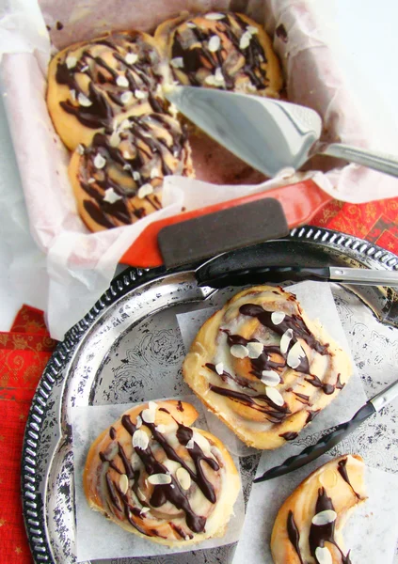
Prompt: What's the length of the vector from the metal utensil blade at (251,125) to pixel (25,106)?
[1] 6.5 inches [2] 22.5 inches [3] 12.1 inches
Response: 1

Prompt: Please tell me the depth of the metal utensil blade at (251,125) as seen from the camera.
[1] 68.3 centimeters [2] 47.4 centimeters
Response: 1

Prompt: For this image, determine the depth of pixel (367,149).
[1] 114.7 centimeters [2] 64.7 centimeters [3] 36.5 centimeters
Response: 2

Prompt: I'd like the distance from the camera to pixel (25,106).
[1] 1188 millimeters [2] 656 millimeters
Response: 2

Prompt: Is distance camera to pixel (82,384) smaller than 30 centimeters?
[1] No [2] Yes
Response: 1

